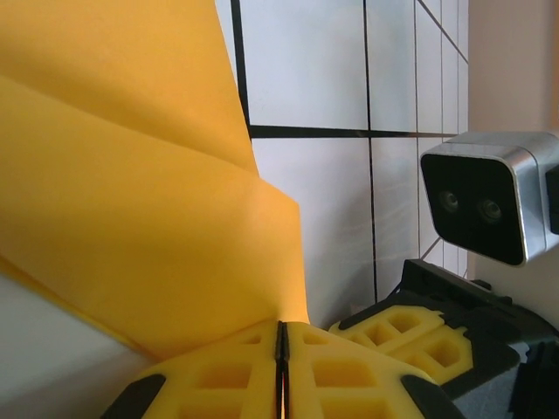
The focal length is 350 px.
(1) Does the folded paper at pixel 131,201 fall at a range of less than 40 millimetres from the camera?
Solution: No.
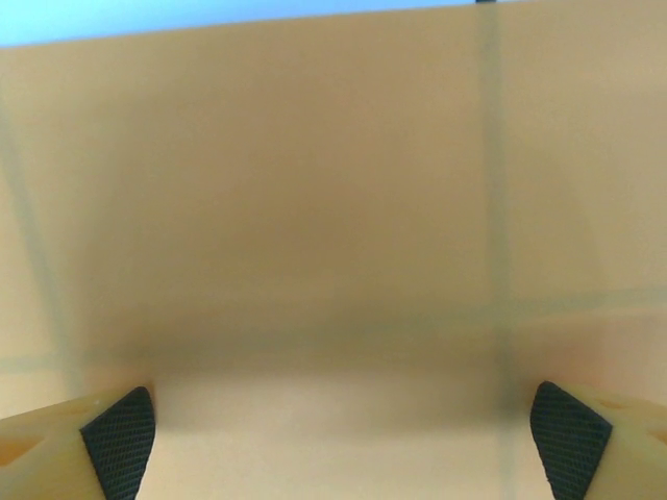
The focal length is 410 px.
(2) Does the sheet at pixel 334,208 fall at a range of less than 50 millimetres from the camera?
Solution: No.
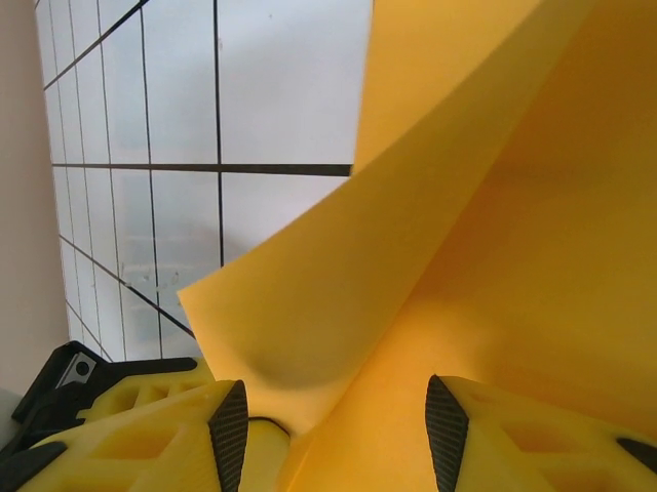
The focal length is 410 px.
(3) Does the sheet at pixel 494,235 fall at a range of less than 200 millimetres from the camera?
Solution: Yes.
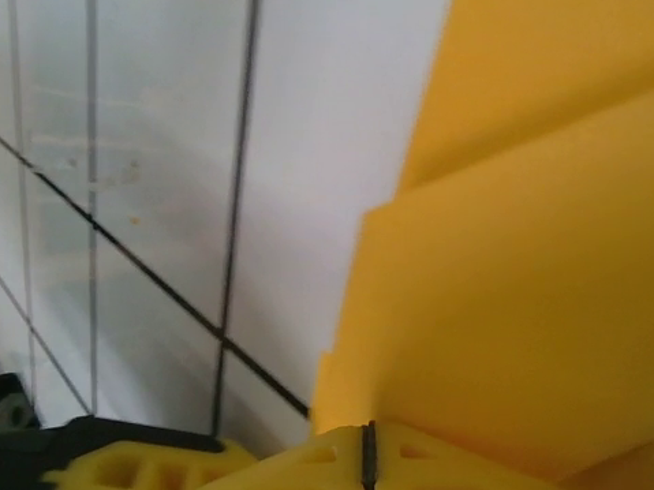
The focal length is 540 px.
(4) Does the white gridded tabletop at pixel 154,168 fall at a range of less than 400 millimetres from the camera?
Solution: Yes.
